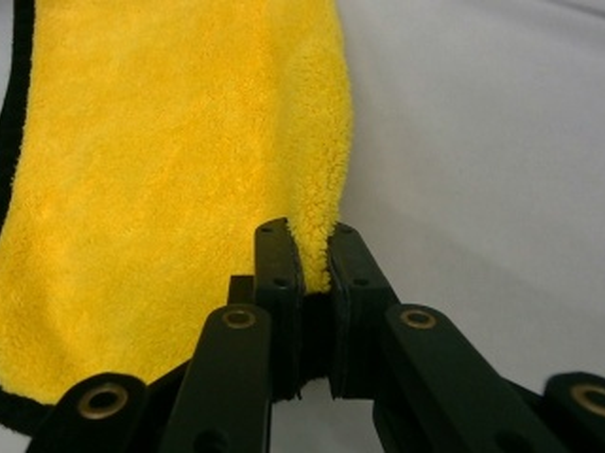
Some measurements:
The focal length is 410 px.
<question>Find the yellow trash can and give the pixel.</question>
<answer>yellow trash can not visible</answer>
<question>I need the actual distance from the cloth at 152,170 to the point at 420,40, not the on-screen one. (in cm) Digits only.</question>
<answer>12.2</answer>
